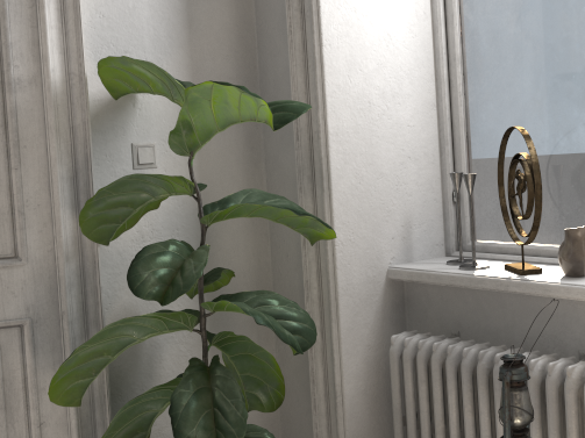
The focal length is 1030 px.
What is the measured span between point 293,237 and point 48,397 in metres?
0.88

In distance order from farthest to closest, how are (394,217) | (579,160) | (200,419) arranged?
1. (394,217)
2. (579,160)
3. (200,419)

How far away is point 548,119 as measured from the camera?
307 cm

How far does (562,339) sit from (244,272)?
3.63 feet

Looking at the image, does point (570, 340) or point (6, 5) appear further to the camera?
point (6, 5)

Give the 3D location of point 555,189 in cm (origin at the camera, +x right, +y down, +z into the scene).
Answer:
(80, -9, 307)

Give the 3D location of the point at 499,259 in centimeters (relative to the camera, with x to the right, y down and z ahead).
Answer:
(66, 13, 324)

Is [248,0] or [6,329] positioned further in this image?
[248,0]

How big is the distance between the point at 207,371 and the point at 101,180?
0.68 meters

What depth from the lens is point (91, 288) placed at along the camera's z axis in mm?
3104

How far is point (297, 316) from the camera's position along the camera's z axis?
9.38 ft

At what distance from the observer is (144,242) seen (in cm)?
323

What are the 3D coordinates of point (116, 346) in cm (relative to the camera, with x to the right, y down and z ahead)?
(-48, 35, 291)

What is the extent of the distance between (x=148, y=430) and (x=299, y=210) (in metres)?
0.77

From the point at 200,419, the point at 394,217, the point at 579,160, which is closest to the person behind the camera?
the point at 200,419

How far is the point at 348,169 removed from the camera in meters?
3.20

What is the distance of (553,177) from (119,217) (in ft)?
4.22

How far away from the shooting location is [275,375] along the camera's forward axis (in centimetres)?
309

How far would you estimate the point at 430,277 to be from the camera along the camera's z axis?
3.13 m

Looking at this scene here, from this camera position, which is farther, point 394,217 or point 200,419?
point 394,217

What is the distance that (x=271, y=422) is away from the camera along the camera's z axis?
351cm

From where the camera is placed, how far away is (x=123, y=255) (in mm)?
3189

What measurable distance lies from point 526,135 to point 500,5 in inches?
21.9
